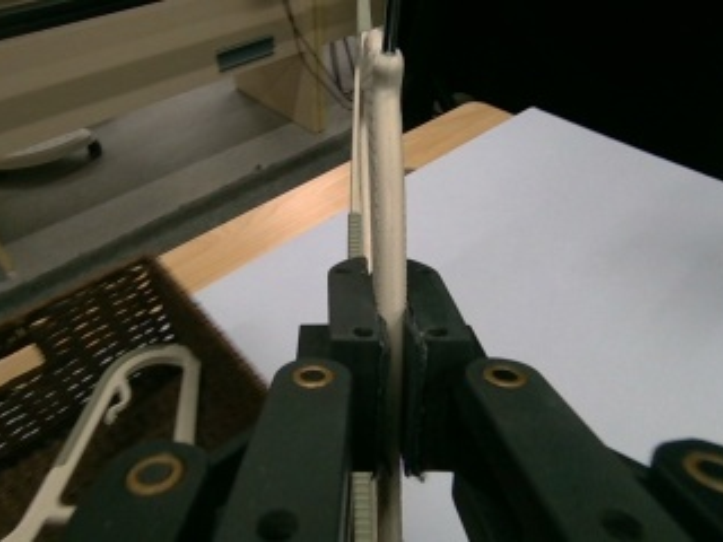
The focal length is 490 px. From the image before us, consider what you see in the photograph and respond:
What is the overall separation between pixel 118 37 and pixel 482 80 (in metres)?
1.013

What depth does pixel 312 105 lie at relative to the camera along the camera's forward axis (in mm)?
1822

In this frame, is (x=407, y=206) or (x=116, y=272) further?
(x=407, y=206)

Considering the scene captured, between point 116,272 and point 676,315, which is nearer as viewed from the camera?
point 116,272

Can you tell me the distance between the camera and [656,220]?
56.1 cm

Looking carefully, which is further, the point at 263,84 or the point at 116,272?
the point at 263,84

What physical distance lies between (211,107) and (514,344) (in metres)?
1.915

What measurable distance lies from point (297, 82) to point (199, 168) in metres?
0.492

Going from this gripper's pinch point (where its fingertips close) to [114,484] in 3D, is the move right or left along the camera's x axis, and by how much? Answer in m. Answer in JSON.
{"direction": "left", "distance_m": 0.030}

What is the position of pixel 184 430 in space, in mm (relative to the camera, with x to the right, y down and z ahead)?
(-130, 117, 350)

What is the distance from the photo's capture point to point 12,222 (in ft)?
4.815

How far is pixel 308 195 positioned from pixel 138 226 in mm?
1041

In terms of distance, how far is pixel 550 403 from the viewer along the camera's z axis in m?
0.069

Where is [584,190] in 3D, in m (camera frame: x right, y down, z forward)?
(0.264, -0.096, 0.601)

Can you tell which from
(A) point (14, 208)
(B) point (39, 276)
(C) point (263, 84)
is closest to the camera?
(B) point (39, 276)

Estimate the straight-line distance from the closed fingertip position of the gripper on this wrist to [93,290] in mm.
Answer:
277

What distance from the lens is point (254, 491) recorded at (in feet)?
0.170

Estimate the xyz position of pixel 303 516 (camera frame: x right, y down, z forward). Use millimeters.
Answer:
(-6, 25, 49)

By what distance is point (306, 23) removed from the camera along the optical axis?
161.0 cm

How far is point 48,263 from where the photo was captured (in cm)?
133.8

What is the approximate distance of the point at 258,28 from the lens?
4.937ft

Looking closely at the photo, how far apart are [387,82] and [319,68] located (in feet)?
5.910

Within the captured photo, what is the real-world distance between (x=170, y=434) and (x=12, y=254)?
1.352 m

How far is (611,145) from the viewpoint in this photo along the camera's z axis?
2.210 feet

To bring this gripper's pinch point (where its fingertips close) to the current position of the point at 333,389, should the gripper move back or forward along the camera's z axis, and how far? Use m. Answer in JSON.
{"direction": "back", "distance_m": 0.044}

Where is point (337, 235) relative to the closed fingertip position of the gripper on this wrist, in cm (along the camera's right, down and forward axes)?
(-2.8, -4.6, 42.1)

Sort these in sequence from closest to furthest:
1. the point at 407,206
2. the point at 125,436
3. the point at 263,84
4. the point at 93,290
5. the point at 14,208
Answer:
the point at 93,290 < the point at 125,436 < the point at 407,206 < the point at 14,208 < the point at 263,84
